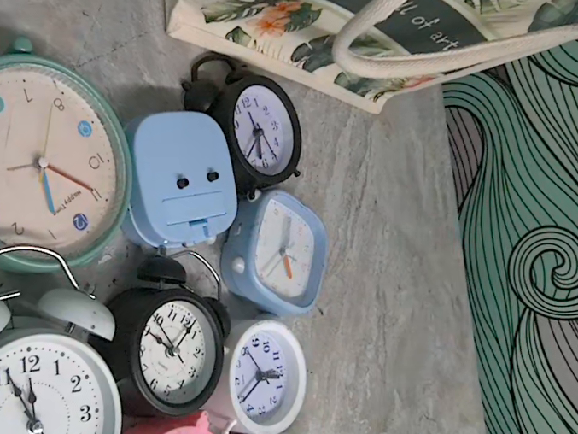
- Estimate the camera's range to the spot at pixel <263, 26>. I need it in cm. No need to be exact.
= 49
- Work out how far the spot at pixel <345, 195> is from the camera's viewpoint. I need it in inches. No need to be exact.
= 24
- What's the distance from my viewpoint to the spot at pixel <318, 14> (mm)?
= 473
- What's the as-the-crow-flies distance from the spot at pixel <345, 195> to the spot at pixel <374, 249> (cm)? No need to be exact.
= 7
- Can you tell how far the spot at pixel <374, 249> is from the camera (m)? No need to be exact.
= 0.64
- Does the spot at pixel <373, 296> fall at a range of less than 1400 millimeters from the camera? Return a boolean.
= True
